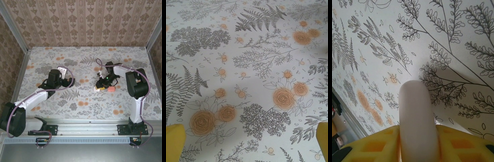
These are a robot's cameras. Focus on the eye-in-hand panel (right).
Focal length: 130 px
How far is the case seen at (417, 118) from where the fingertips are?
Approx. 2.4 centimetres

